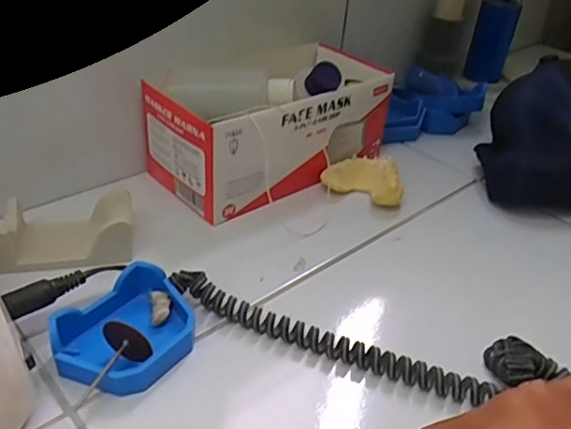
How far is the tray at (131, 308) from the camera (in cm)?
31.2
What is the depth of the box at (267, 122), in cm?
47.3
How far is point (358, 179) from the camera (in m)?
0.459
